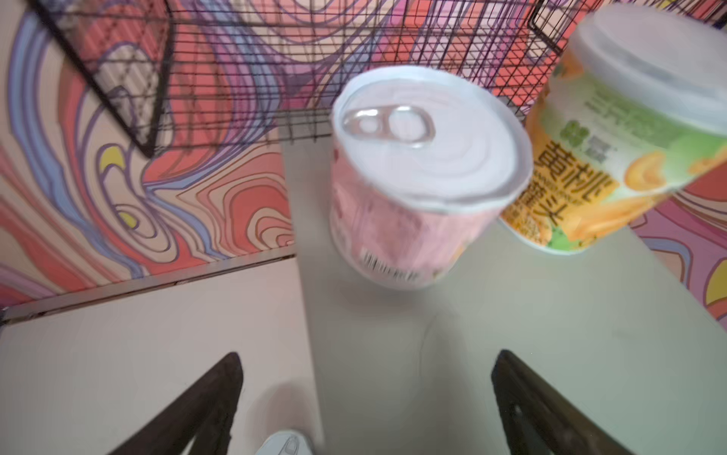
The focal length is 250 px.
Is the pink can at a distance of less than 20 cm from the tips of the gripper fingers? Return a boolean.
true
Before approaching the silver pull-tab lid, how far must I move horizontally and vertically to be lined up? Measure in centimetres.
Needs 1.4 cm to the right and 7.6 cm up to point at the silver pull-tab lid.
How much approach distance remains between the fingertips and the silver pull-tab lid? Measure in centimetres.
3.9 cm more.
